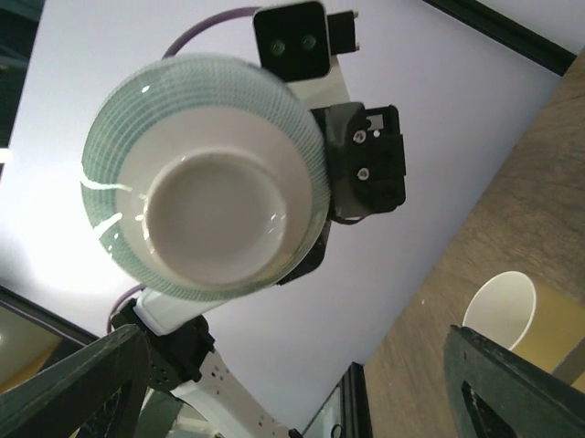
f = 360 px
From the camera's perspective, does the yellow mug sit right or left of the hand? right
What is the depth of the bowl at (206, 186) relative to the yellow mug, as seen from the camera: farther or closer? closer
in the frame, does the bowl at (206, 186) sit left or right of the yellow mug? left
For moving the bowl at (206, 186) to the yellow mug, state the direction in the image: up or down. down
